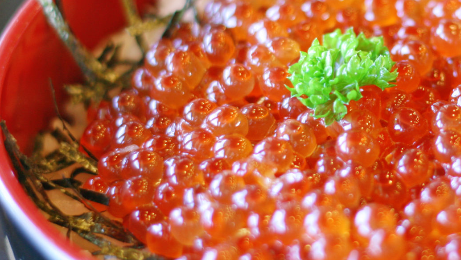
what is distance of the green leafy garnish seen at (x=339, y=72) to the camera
about 18.1 centimetres
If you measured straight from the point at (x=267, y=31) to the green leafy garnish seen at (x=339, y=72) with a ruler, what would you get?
about 2.3 centimetres
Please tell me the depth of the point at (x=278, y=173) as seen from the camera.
about 17.4 centimetres
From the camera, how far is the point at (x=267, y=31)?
about 19.6 centimetres
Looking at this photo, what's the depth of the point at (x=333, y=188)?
about 16.7 centimetres
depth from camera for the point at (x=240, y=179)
about 17.0 centimetres
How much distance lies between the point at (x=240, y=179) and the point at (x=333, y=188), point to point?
about 1.7 centimetres
